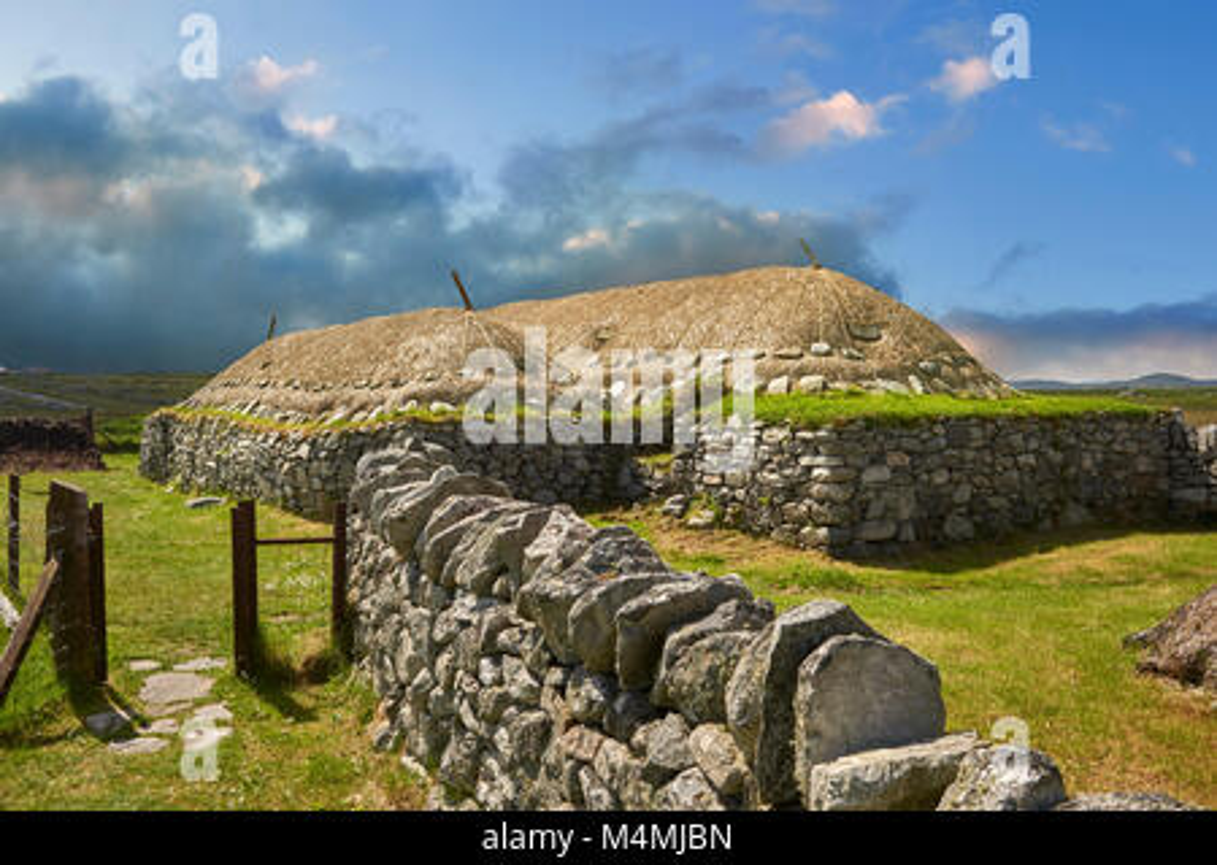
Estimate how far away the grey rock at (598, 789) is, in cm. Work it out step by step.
Edges: (587, 765), (599, 810)
Real size ≈ 22.9 cm
Apparent size = √((599 − 587)² + (810 − 765)²) = 47 px
Focal length ≈ 810 px
Distance = focal length × real size ÷ apparent size = 810 × 22.9 ÷ 47 = 394.7 cm
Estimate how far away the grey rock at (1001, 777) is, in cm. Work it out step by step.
Edges: (941, 797), (1066, 797)
Real size ≈ 37.6 cm
Apparent size = 1066 − 941 = 125 px
Distance = focal length × real size ÷ apparent size = 810 × 37.6 ÷ 125 = 243.6 cm
